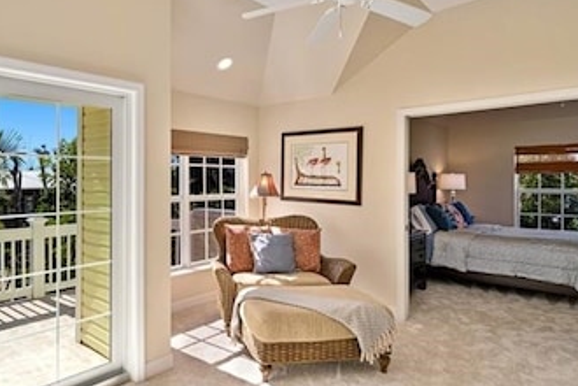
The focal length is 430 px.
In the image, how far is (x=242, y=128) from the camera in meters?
5.24

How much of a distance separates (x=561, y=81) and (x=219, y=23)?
110 inches

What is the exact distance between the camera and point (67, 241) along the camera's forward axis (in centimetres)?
254

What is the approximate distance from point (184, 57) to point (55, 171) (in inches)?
75.8

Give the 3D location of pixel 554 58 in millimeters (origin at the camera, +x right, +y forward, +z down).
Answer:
(2001, 3855, -1063)

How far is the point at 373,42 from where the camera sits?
14.6 feet

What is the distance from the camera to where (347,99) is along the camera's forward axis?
4.89 m

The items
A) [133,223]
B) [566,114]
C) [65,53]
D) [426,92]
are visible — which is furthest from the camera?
[566,114]

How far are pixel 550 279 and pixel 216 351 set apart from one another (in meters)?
3.99

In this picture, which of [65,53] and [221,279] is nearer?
[65,53]

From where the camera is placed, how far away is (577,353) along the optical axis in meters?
4.02

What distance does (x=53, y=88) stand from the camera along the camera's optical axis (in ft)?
7.86

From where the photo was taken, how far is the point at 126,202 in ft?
9.29

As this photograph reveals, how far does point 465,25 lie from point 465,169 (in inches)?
195

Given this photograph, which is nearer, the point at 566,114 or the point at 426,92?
the point at 426,92

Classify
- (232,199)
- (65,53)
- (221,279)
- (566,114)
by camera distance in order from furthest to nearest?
(566,114), (232,199), (221,279), (65,53)

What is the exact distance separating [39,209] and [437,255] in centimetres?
516

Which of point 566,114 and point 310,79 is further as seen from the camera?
point 566,114

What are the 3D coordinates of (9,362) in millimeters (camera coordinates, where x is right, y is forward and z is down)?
(-1671, 2271, 1010)

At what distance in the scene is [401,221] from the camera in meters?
4.58

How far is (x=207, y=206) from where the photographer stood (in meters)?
4.97

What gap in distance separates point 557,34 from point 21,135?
13.2 feet

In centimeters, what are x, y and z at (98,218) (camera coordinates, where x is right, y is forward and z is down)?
(-133, 274, 17)
